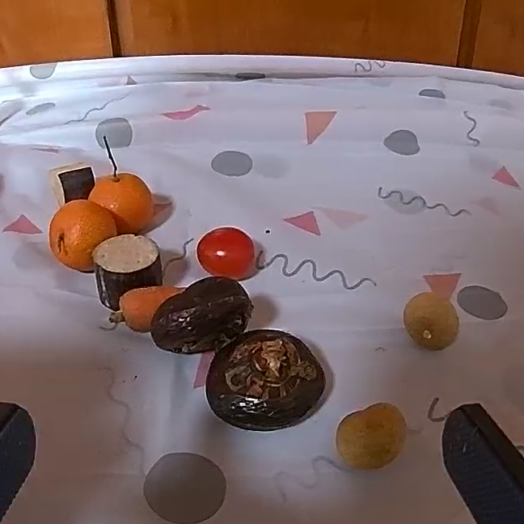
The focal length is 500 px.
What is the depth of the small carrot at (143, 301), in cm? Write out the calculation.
Physical span ≈ 2.4 cm
Opposite edges: (126, 324), (157, 285)
Span in the image = sqrt((157 - 126)^2 + (324 - 285)^2) = 50 px
Depth = focal length * physical span / span in the image = 500 * 2.4 / 50 = 24.0 cm
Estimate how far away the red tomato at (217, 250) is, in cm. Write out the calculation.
Physical span ≈ 3.4 cm
Opposite edges: (195, 248), (258, 256)
Span in the image = sqrt((258 - 195)^2 + (256 - 248)^2) = 64 px
Depth = focal length * physical span / span in the image = 500 * 3.4 / 64 = 26.6 cm
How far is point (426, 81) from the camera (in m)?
0.482
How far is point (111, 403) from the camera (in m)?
0.203
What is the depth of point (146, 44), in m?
0.499
